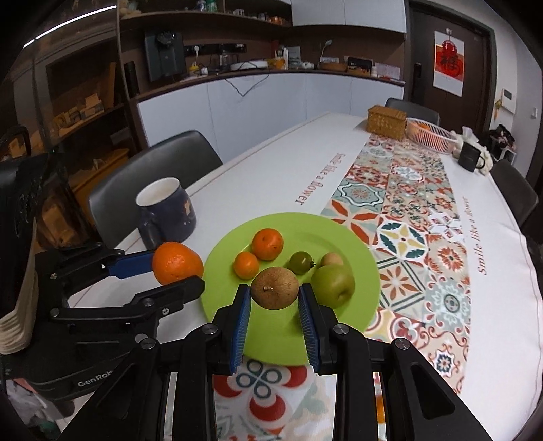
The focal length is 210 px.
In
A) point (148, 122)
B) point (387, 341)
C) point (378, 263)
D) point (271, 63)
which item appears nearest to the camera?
point (387, 341)

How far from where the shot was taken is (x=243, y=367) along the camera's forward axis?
0.184 m

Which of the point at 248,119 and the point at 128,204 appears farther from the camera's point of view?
the point at 248,119

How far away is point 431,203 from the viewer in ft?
1.187

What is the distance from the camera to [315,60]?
1553mm

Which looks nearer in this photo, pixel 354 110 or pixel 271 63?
pixel 271 63

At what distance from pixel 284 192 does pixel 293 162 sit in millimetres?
139

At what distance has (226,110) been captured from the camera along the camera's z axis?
0.996 metres

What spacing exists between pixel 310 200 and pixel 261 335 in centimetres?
26.0

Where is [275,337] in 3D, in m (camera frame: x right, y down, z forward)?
(0.001, 0.106, 0.197)

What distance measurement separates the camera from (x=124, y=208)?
1.185ft

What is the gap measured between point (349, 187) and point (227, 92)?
0.953 metres

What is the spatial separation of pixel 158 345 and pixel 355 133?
2.721ft

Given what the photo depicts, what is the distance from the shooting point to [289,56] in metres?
1.637

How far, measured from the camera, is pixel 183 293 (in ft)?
0.403

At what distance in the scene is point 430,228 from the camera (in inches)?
12.08

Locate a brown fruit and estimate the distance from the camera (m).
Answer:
(275,288), 0.116 m

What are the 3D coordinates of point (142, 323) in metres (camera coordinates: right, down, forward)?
(-0.070, 0.047, 0.087)
